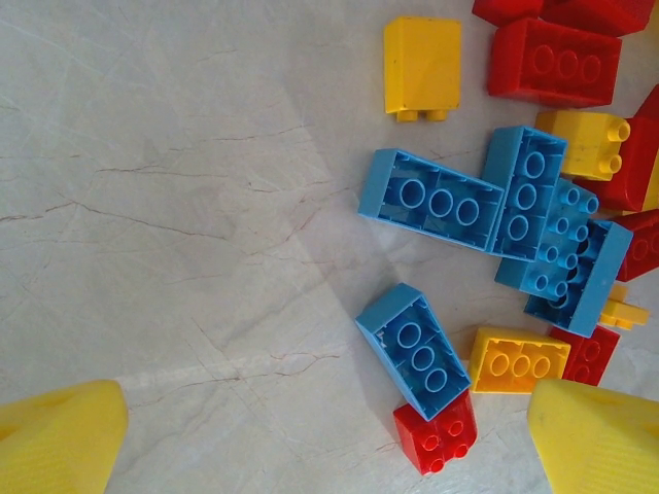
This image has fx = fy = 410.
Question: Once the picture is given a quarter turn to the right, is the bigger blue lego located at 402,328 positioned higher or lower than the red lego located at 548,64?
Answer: higher

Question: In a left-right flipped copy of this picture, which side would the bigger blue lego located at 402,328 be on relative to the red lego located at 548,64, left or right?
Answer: right

